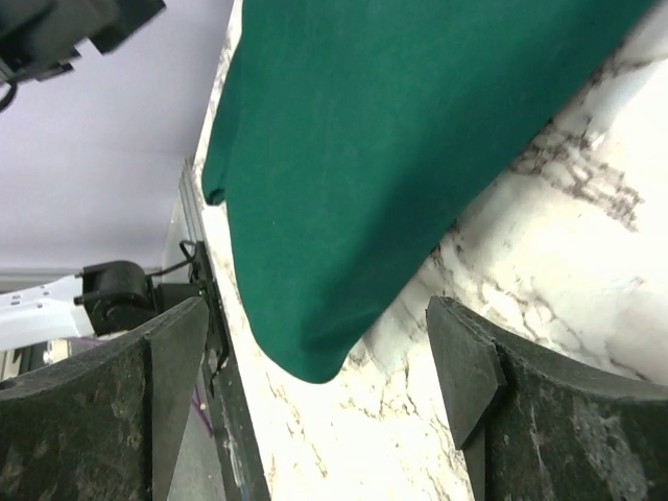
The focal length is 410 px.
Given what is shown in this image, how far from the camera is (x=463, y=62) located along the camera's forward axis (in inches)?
5.58

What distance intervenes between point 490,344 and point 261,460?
1.227 ft

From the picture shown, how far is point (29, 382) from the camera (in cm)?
7.4

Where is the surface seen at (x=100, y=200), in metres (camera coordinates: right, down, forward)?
(-0.415, -0.091, 0.720)

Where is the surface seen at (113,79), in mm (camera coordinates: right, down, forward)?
(-320, -248, 584)

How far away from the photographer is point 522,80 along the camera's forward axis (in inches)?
5.61

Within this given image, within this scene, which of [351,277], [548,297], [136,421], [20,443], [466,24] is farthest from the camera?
[351,277]

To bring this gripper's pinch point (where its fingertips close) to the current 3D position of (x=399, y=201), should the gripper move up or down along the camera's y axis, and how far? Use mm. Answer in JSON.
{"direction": "up", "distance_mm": 39}

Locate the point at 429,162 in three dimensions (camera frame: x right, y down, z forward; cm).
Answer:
(3.6, -3.5, 15.9)

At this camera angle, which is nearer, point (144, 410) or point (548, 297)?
point (144, 410)

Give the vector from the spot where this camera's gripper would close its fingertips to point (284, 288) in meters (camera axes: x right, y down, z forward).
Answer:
(-0.021, 0.001, 0.074)

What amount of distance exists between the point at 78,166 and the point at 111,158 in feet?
0.167

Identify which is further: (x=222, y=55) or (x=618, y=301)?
(x=222, y=55)

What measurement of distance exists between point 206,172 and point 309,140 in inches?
6.52

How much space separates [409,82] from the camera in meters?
0.153

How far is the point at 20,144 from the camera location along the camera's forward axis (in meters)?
0.602

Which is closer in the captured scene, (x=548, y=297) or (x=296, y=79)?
(x=548, y=297)

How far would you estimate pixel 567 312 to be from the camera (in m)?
0.158

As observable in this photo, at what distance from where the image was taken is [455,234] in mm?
207

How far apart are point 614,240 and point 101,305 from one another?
0.491 metres

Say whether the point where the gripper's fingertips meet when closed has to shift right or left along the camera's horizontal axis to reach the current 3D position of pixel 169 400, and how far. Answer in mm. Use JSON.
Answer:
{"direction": "left", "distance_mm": 39}

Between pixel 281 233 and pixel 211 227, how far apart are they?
1.246ft

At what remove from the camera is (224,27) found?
1.911ft

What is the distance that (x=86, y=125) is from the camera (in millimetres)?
617

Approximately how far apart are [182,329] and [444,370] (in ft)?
0.267

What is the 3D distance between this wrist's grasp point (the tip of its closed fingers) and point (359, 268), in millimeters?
47

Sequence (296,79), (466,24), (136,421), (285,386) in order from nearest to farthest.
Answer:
1. (136,421)
2. (466,24)
3. (296,79)
4. (285,386)
